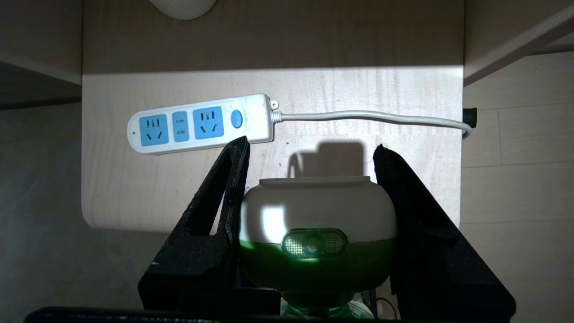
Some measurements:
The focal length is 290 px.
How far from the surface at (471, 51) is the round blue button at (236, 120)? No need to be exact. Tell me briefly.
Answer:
The distance of the round blue button at (236, 120) from the surface at (471, 51) is about 26cm.
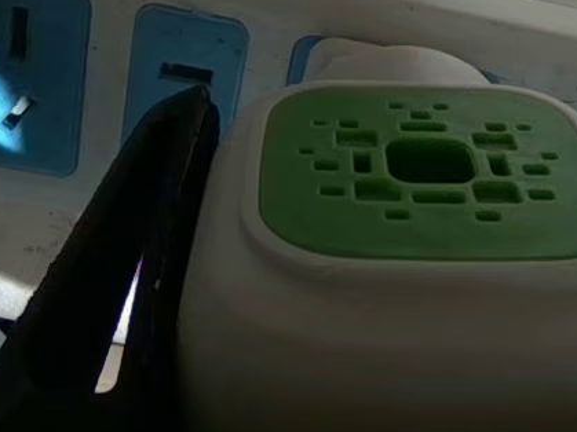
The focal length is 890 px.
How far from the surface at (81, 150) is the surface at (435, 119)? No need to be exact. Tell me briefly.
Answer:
The distance of the surface at (435, 119) from the surface at (81, 150) is about 10cm.
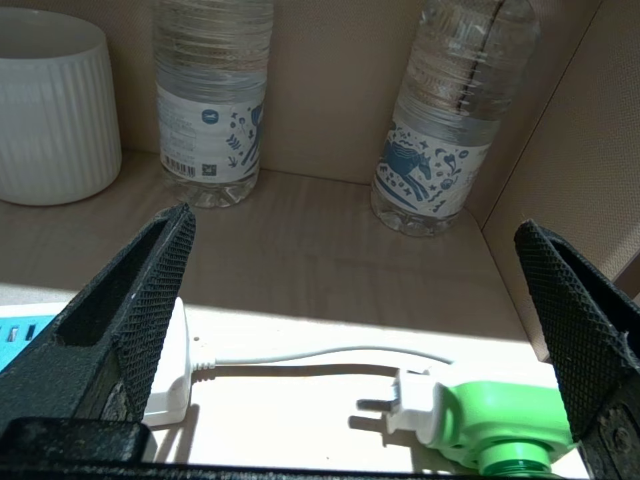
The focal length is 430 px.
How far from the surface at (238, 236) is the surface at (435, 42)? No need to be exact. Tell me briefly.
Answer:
The distance of the surface at (435, 42) from the surface at (238, 236) is about 19cm.
